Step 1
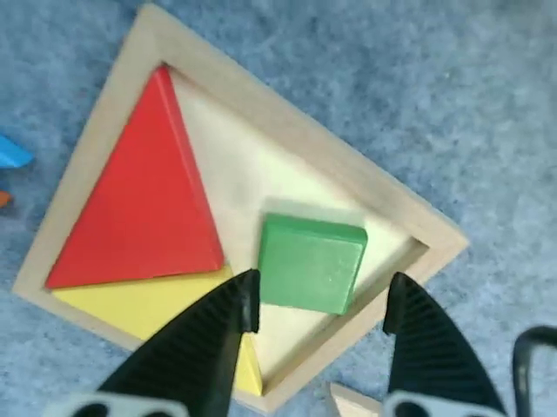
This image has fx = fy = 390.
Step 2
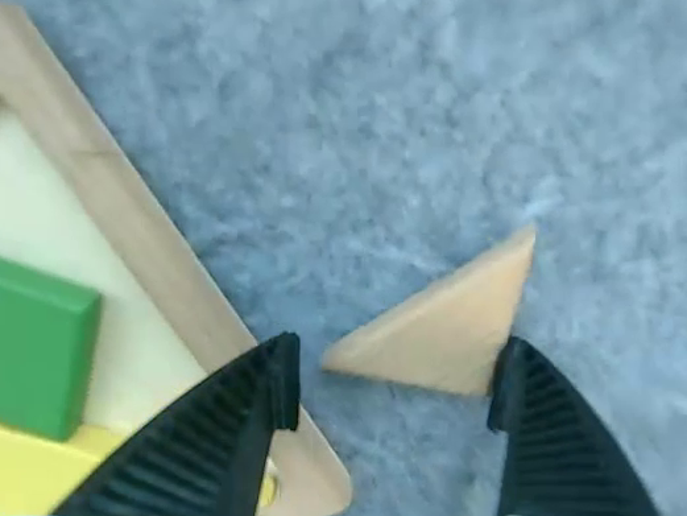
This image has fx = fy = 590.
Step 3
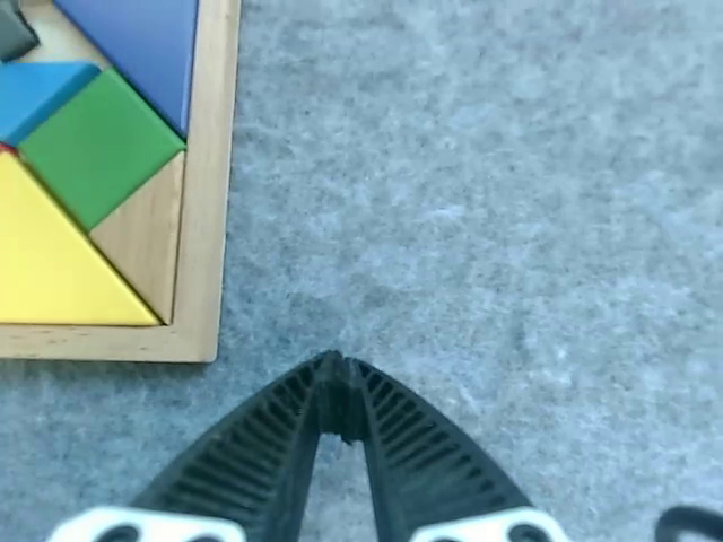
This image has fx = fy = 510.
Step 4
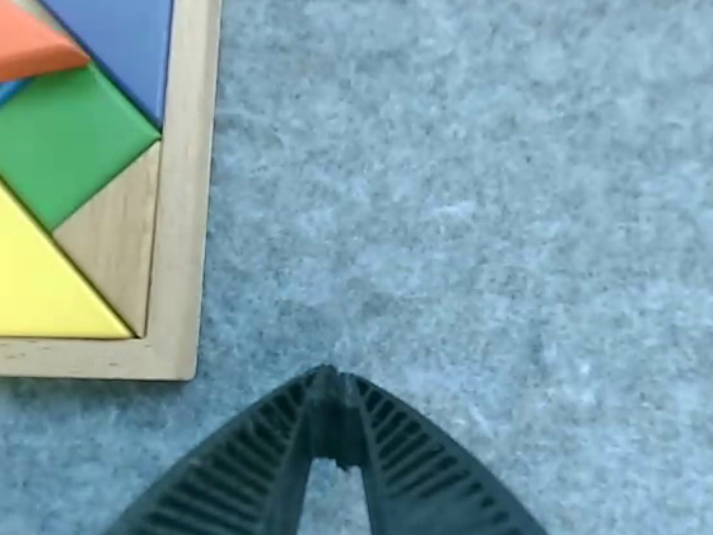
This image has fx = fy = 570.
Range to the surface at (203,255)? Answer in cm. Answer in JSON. {"estimate_cm": 14.6}
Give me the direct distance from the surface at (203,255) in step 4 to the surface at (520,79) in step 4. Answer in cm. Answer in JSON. {"estimate_cm": 9.3}
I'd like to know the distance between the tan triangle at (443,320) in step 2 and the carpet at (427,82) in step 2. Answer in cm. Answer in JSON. {"estimate_cm": 4.4}
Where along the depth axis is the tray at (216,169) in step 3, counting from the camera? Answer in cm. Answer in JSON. {"estimate_cm": 14.2}
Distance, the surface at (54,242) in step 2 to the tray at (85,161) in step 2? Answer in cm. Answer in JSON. {"estimate_cm": 2.3}
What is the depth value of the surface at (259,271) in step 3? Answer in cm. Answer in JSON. {"estimate_cm": 14.4}
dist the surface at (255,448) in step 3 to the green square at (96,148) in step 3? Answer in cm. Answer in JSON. {"estimate_cm": 9.9}
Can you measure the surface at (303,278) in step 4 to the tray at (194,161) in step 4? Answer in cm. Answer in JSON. {"estimate_cm": 3.9}
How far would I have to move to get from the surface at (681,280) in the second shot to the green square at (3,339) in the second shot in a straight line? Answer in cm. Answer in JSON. {"estimate_cm": 13.5}
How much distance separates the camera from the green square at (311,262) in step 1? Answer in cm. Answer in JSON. {"estimate_cm": 13.5}
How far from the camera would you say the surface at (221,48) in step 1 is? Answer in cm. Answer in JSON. {"estimate_cm": 11.3}
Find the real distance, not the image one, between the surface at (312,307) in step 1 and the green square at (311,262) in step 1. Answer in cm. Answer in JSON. {"estimate_cm": 2.1}
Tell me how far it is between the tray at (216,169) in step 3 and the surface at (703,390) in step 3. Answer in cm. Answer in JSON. {"estimate_cm": 14.3}
